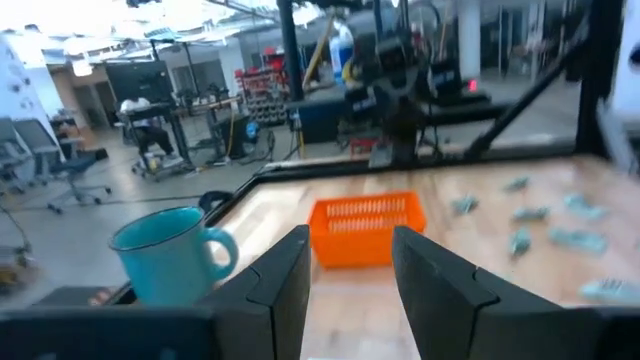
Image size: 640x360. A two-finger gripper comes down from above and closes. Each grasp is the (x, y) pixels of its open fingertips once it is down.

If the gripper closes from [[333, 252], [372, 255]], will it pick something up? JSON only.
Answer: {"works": false, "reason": "too_narrow"}

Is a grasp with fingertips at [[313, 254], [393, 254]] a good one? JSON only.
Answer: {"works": true}

